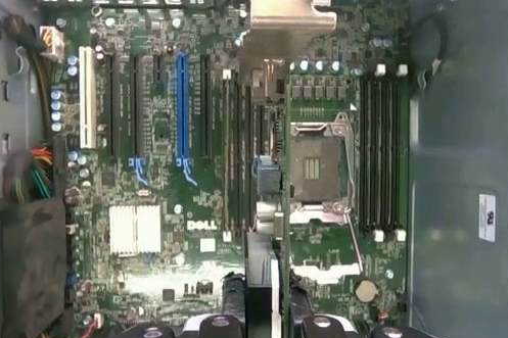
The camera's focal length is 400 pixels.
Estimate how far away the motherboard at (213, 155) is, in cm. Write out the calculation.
Physical size ≈ 30.3 cm
Edge pixels: (67, 159), (406, 152)
Size in the image = sqrt((406 - 67)^2 + (159 - 152)^2) = 339 px
Depth = focal length * physical size / size in the image = 400 * 30.3 / 339 = 35.8 cm
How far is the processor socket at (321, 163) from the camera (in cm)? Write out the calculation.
Physical size ≈ 8.8 cm
Edge pixels: (321, 123), (321, 221)
Size in the image = 221 - 123 = 98 px
Depth = focal length * physical size / size in the image = 400 * 8.8 / 98 = 35.9 cm
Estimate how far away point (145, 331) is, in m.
0.10
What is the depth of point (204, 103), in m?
0.35
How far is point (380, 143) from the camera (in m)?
0.37
